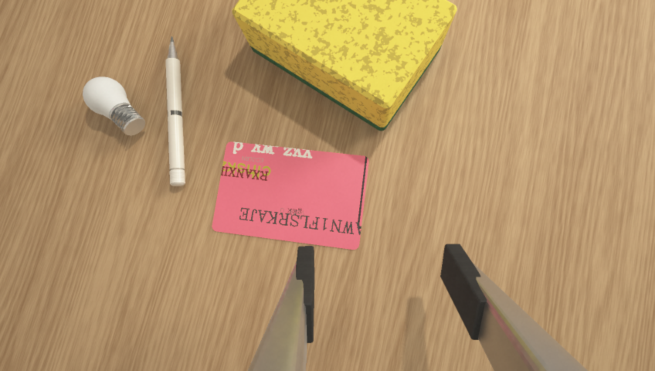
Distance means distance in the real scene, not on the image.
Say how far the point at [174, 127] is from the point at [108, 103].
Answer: 4 cm.
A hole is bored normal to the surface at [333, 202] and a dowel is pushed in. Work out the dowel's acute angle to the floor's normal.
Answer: 0°.
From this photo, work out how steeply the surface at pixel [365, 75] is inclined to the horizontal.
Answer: 0°.
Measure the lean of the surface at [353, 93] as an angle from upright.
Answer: 1°.
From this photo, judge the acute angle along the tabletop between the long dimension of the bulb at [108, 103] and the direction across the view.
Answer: 44°.
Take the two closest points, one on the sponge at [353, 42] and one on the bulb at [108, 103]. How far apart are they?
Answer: 8 cm.
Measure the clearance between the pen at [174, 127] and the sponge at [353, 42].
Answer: 5 cm.
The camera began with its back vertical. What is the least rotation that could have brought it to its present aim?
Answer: 80°.
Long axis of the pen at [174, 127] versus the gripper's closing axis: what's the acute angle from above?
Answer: 85°.
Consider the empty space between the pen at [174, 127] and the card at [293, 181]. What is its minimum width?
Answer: 2 cm.
